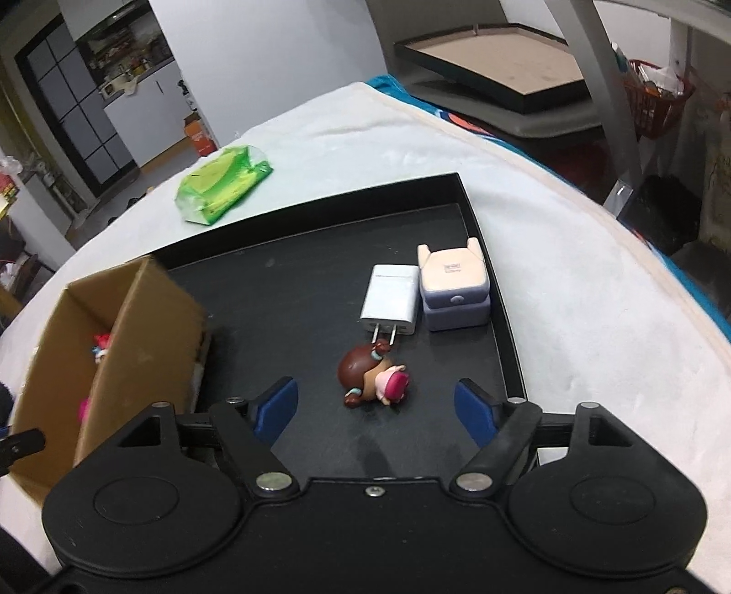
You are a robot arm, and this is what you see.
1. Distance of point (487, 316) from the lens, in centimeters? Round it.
Close to 22 cm.
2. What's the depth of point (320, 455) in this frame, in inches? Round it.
Close to 8 in.
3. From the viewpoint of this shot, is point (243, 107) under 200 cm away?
yes
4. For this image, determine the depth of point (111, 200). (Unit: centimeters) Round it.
Approximately 210 cm.
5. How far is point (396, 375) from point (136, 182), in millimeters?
Best guess: 2836 mm.
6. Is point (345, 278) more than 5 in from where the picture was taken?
yes
